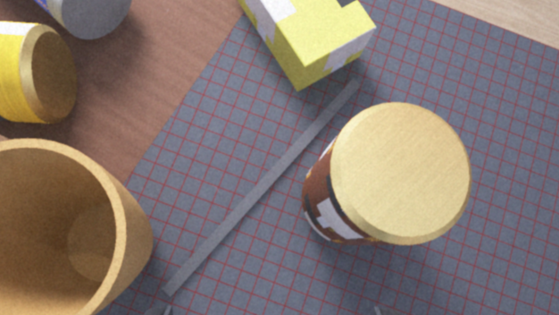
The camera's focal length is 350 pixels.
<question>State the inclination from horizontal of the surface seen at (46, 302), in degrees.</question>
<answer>81 deg</answer>
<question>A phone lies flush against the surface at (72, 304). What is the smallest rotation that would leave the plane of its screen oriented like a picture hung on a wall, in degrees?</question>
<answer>9 deg</answer>
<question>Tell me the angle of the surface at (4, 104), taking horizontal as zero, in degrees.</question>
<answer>61 deg</answer>
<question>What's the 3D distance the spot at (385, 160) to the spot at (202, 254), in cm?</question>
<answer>15.6 cm</answer>
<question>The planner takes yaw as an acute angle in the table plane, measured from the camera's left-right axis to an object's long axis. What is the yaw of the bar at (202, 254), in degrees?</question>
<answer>49 deg</answer>
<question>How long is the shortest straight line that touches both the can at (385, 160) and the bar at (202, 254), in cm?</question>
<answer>1.5 cm</answer>
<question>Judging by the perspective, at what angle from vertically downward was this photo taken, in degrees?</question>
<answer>15 deg</answer>
